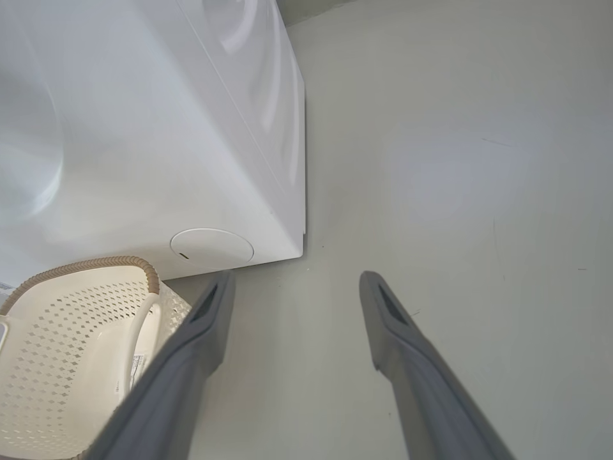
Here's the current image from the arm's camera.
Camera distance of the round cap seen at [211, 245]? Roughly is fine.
Roughly 39 cm from the viewpoint.
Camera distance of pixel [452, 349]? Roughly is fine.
Roughly 34 cm from the viewpoint.
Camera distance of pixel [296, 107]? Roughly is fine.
Roughly 53 cm from the viewpoint.
